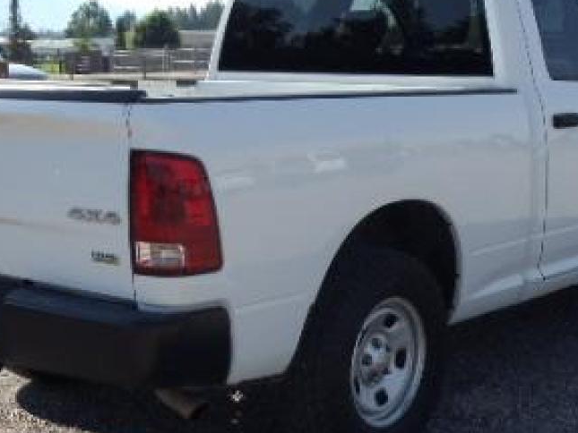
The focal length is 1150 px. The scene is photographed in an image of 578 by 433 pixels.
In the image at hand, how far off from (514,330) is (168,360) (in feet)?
11.2

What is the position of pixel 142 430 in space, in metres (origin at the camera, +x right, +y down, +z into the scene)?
(-0.63, 0.92, 4.88)

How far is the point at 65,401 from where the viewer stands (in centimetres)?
525

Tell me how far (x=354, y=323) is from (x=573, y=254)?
1.86 m

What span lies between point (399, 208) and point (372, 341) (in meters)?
0.54

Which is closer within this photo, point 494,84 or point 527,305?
point 494,84

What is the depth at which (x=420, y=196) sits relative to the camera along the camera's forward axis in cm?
447

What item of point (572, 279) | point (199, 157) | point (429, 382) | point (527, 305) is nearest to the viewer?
point (199, 157)

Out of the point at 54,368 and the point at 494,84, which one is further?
the point at 494,84

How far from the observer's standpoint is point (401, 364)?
460cm

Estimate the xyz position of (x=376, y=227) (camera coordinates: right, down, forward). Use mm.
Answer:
(354, 46, 4643)

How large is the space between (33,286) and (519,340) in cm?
328

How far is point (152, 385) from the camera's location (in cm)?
362

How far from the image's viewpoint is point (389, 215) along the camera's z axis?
4.60 metres

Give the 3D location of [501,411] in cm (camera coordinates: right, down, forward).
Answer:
(95, 88, 515)

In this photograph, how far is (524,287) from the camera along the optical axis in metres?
5.27

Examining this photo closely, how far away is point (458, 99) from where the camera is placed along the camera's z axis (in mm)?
4685

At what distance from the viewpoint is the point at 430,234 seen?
477cm

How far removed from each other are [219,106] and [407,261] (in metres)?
1.11

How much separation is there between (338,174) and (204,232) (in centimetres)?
68

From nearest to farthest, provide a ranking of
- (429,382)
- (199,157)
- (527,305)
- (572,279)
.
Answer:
1. (199,157)
2. (429,382)
3. (572,279)
4. (527,305)

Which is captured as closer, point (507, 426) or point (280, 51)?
point (507, 426)

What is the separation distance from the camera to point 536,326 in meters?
6.66
